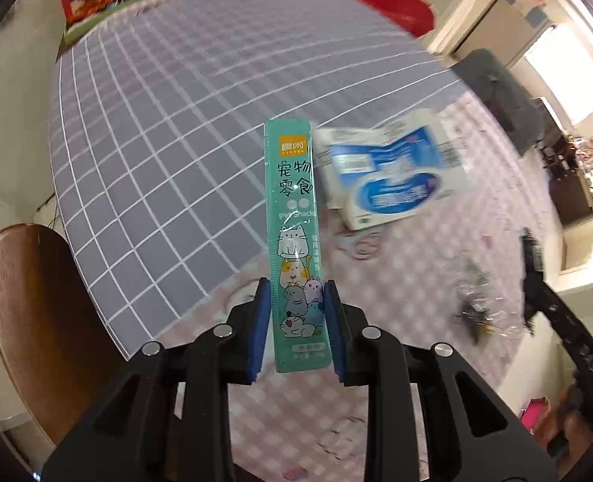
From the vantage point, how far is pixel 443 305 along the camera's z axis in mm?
240

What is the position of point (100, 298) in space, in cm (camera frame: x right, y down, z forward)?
(-17.9, 5.6, 16.2)

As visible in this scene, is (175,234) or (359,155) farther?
(359,155)

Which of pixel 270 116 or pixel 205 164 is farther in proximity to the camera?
pixel 270 116

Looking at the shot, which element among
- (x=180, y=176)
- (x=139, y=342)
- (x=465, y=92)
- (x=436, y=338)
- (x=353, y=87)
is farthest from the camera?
(x=465, y=92)

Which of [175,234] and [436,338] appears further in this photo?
[436,338]

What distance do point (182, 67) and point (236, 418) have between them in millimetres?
413

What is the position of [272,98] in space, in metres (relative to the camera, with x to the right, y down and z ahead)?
(-0.029, -0.170, 0.254)

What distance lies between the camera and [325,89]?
0.278m

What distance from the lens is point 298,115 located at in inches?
10.04

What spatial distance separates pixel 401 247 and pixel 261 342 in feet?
0.677

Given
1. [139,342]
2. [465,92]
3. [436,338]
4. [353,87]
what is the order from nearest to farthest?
[139,342], [436,338], [353,87], [465,92]

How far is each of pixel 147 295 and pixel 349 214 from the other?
0.202 m

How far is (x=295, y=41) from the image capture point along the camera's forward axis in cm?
29.7

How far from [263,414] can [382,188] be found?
255 millimetres

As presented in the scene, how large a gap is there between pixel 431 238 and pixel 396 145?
4.80 inches

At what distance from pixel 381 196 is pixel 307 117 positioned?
12.6cm

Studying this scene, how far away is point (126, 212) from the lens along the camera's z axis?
0.187m

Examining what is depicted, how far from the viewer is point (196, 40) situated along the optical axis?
25.8cm

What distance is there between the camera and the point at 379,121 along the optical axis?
28.3 centimetres

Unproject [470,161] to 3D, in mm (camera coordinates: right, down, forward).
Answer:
(302, -132, 321)

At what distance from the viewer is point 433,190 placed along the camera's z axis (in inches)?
9.74

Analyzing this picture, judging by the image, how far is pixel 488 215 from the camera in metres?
0.300
